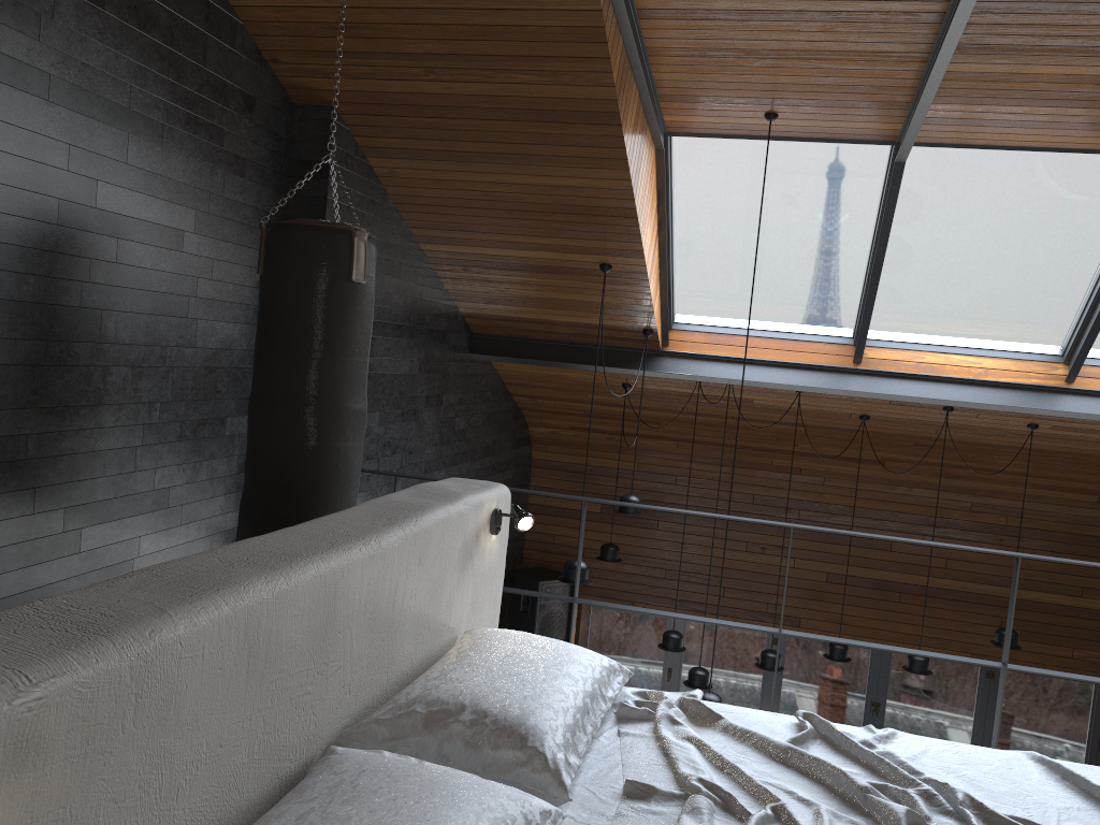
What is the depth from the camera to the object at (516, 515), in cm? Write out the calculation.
Edges: (489, 524), (534, 519)
Actual size across the view ≈ 14.0 cm
Size in the image = sqrt((534 - 489)^2 + (524 - 519)^2) = 45 px
Focal length ≈ 950 px
Depth = focal length * actual size / size in the image = 950 * 14.0 / 45 = 295.6 cm
